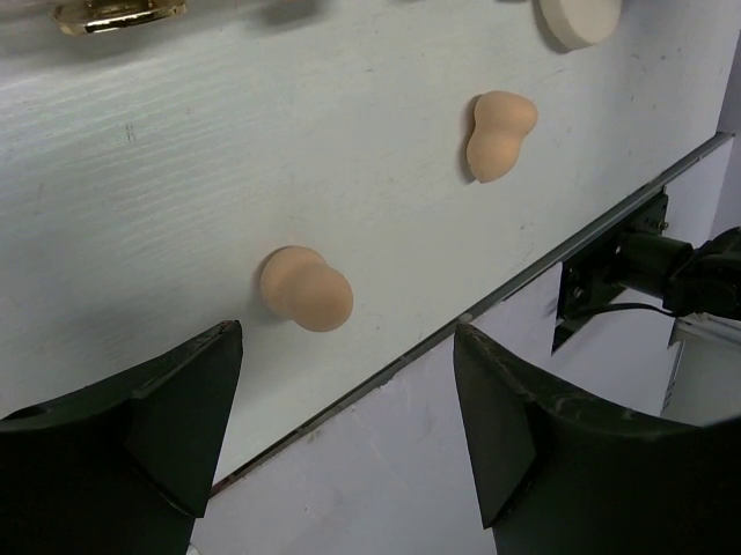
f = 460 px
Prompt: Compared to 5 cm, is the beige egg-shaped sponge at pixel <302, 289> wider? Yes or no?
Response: no

